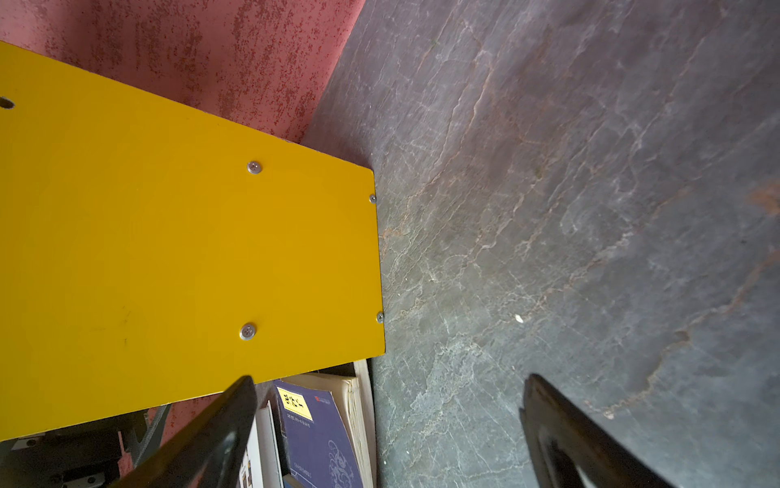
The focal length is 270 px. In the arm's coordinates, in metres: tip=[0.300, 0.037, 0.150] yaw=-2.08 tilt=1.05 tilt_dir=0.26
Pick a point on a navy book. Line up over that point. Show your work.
Navy book: pixel (323, 465)
Going straight down, the gripper lands at: (543, 346)
Offset right in the picture ≈ -0.239 m
Offset up in the picture ≈ -0.145 m
Picture right, in the arm's axes = (cos(yaw), sin(yaw)) = (cos(-2.08), sin(-2.08)) = (-0.487, -0.873)
Picture up, in the arm's axes = (-sin(yaw), cos(yaw)) = (0.873, -0.487)
Move = offset right * picture right + offset up * picture up = -0.239 * (-0.487, -0.873) + (-0.145) * (0.873, -0.487) = (-0.010, 0.279) m
New position = tip + move = (0.300, 0.037) + (-0.010, 0.279) = (0.290, 0.316) m
Length of the move = sqrt((-0.010)^2 + 0.279^2) = 0.279 m
Lined up already (within 0.02 m)? 0.279 >= 0.02, so no
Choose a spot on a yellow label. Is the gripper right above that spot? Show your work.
Yellow label: pixel (293, 402)
Going straight down, the gripper lands at: (543, 346)
Offset right in the picture ≈ -0.288 m
Offset up in the picture ≈ -0.091 m
Picture right, in the arm's axes = (cos(yaw), sin(yaw)) = (cos(-2.08), sin(-2.08)) = (-0.487, -0.873)
Picture up, in the arm's axes = (-sin(yaw), cos(yaw)) = (0.873, -0.487)
Move = offset right * picture right + offset up * picture up = -0.288 * (-0.487, -0.873) + (-0.091) * (0.873, -0.487) = (0.061, 0.296) m
New position = tip + move = (0.300, 0.037) + (0.061, 0.296) = (0.361, 0.333) m
Length of the move = sqrt(0.061^2 + 0.296^2) = 0.302 m
Lined up (within 0.02 m)? 0.302 >= 0.02, so no
